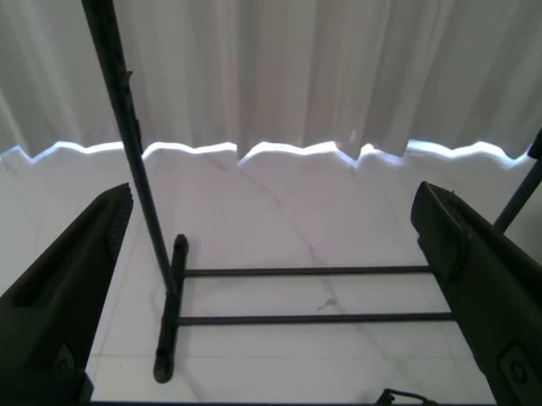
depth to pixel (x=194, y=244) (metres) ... 1.08
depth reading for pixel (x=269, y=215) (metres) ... 1.17
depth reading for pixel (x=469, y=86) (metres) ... 1.27
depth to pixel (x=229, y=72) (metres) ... 1.18
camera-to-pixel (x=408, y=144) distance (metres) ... 1.42
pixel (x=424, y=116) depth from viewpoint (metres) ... 1.35
